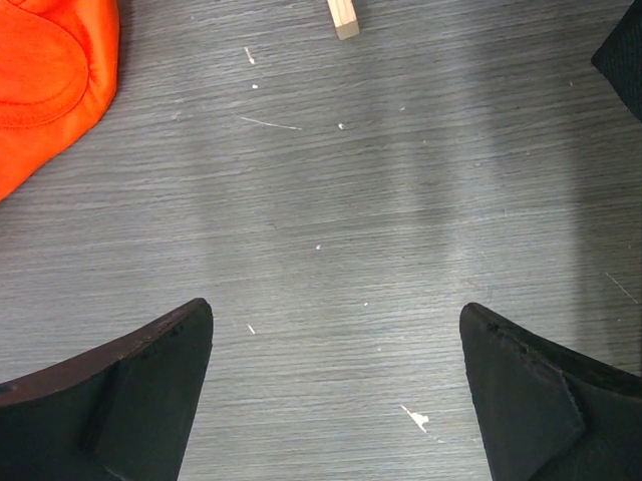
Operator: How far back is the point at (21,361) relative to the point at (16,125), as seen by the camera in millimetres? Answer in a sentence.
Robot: The depth gap between the point at (16,125) and the farther point at (21,361) is 48 mm.
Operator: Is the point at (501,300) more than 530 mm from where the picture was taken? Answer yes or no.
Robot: No.
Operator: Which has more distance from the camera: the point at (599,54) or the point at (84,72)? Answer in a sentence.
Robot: Comparing the point at (84,72) with the point at (599,54), the object at greater depth is the point at (84,72).
